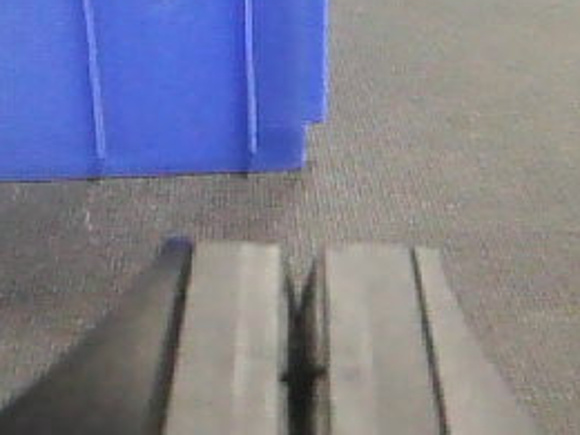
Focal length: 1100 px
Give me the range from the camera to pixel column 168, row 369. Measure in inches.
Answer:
Roughly 3.6 in.
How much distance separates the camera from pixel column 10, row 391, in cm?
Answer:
Roughly 34.9 cm.
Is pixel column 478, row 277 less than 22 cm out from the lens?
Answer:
Nope.
